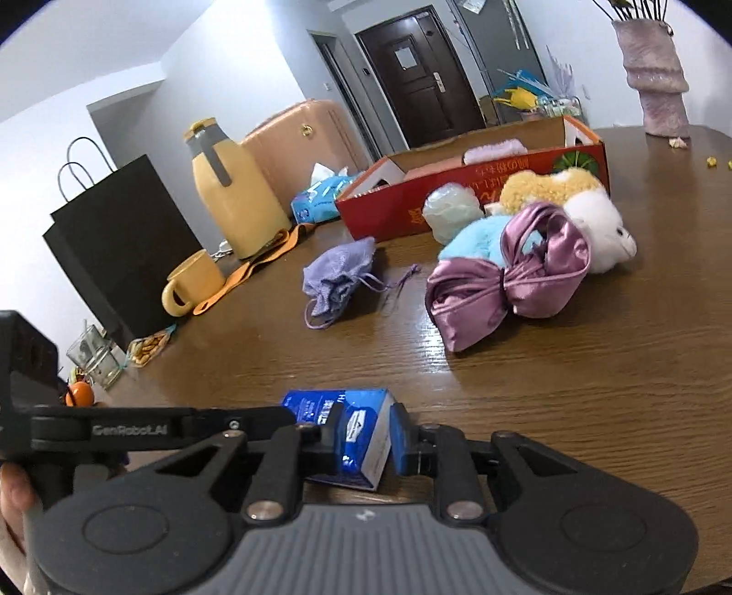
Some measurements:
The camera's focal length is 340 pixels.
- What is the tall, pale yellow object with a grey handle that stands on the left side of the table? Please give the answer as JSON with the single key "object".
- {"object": "jug"}
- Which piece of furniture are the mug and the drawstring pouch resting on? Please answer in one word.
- Table
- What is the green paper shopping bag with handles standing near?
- The paper shopping bag with handles is black, not green, and it stands near the yellow mug.
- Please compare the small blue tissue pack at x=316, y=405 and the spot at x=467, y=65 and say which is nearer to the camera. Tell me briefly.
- the small blue tissue pack at x=316, y=405
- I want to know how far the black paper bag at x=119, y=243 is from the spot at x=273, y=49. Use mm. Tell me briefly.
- My estimate is 2773 millimetres.
